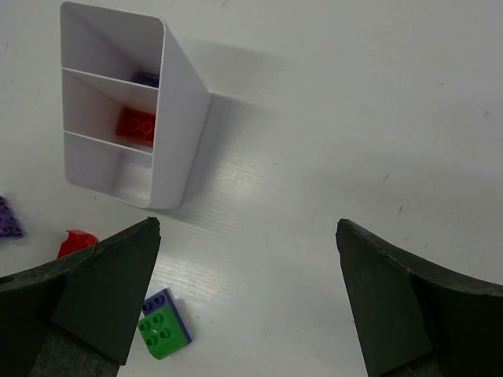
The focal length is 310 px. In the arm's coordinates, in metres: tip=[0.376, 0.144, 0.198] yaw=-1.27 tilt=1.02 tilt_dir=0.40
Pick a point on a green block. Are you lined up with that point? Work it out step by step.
Green block: pixel (161, 331)
Where the gripper would land, going straight down: (281, 227)
Error right in the picture: about -0.117 m
Error up in the picture: about -0.105 m
Picture right, in the arm's axes = (cos(yaw), sin(yaw)) = (cos(-1.27), sin(-1.27)) = (0.296, -0.955)
Picture up, in the arm's axes = (-sin(yaw), cos(yaw)) = (0.955, 0.296)
Move = error right * picture right + error up * picture up = -0.117 * (0.296, -0.955) + (-0.105) * (0.955, 0.296) = (-0.135, 0.081) m
New position = tip + move = (0.376, 0.144) + (-0.135, 0.081) = (0.241, 0.225) m
Distance to move = sqrt((-0.135)^2 + 0.081^2) = 0.157 m
Lined up (within 0.02 m)? 0.157 >= 0.02, so no
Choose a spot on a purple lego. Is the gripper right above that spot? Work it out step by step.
Purple lego: pixel (9, 228)
Where the gripper would land, going straight down: (281, 227)
Error right in the picture: about -0.321 m
Error up in the picture: about -0.004 m
Picture right, in the arm's axes = (cos(yaw), sin(yaw)) = (cos(-1.27), sin(-1.27)) = (0.296, -0.955)
Picture up, in the arm's axes = (-sin(yaw), cos(yaw)) = (0.955, 0.296)
Move = error right * picture right + error up * picture up = -0.321 * (0.296, -0.955) + (-0.004) * (0.955, 0.296) = (-0.099, 0.305) m
New position = tip + move = (0.376, 0.144) + (-0.099, 0.305) = (0.277, 0.449) m
Distance to move = sqrt((-0.099)^2 + 0.305^2) = 0.321 m
Lined up (within 0.02 m)? 0.321 >= 0.02, so no
